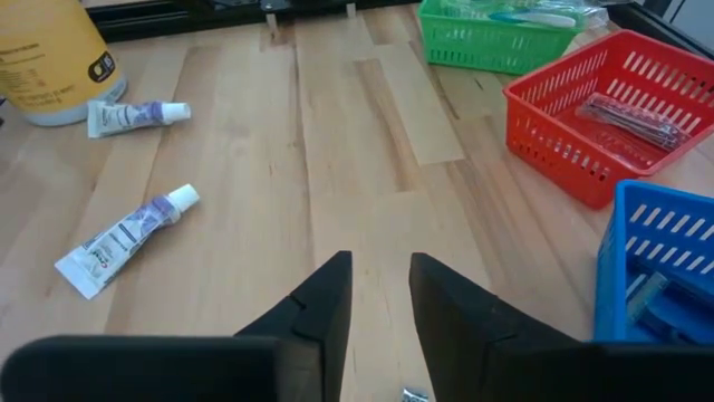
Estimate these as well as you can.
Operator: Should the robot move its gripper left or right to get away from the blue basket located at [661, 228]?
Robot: left
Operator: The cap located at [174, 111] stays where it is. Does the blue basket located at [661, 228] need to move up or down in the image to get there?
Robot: up
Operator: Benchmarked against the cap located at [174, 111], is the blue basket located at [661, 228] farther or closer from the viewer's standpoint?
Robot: closer
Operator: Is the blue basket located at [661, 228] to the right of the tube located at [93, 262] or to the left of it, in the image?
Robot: right
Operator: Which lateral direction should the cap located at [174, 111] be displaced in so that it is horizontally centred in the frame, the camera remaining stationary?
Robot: right
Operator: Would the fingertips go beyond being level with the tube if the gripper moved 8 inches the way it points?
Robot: yep
